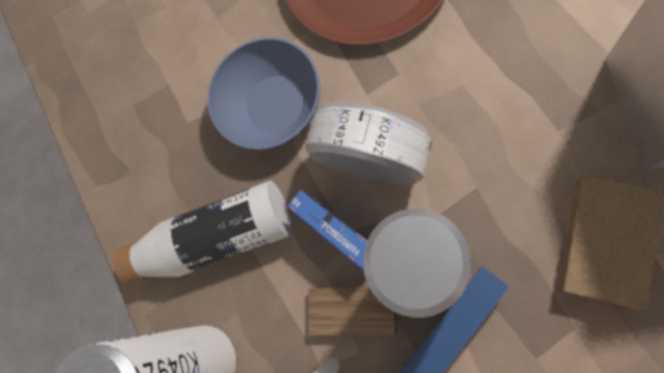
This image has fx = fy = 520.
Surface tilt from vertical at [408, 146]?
41°.

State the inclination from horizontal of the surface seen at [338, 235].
0°.

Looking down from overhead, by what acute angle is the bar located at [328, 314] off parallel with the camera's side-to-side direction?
1°.

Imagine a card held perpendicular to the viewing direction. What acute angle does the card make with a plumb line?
73°.

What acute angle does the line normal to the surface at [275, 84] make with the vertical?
0°.

